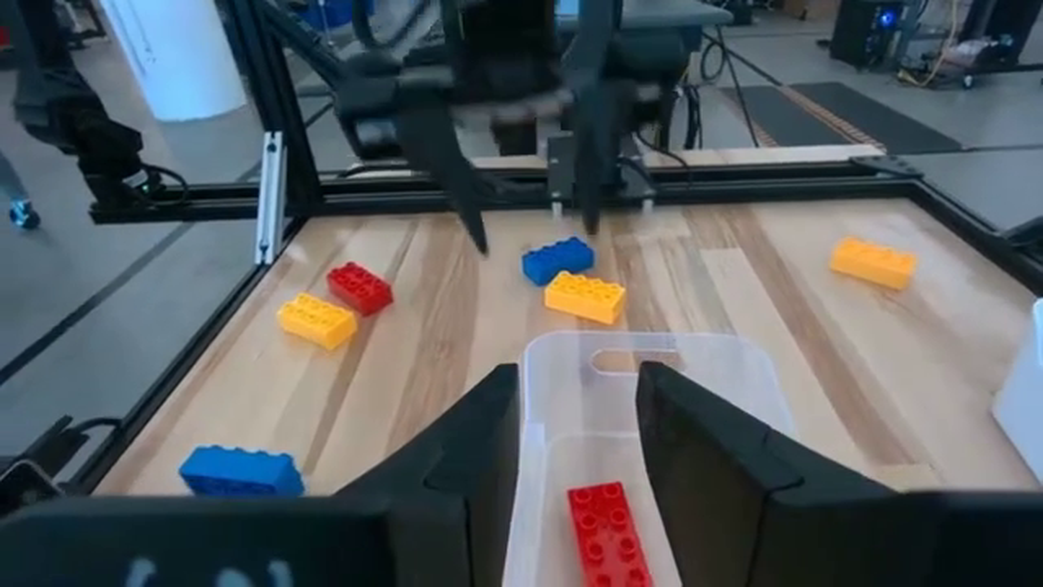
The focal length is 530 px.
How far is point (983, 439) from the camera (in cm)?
33.7
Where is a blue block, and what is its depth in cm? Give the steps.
Location: (222, 472)
Edge pixels: (180, 469), (297, 472)
Apparent span = √((297 − 180)² + (472 − 469)²) = 117 px
True span ≈ 6.8 cm
Depth = focal length × true span / apparent span = 530 × 6.8 / 117 = 30.8 cm
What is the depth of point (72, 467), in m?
0.354
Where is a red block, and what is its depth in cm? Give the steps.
Location: (603, 520)
Edge pixels: (578, 544), (636, 532)
Apparent span = √((636 − 578)² + (544 − 532)²) = 59 px
True span ≈ 3.1 cm
Depth = focal length × true span / apparent span = 530 × 3.1 / 59 = 27.8 cm
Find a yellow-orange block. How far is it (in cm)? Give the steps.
Location: (584, 295)
Edge pixels: (547, 287), (621, 306)
Apparent span = √((621 − 547)² + (306 − 287)²) = 76 px
True span ≈ 6.8 cm
Depth = focal length × true span / apparent span = 530 × 6.8 / 76 = 47.4 cm
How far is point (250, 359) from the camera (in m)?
0.440
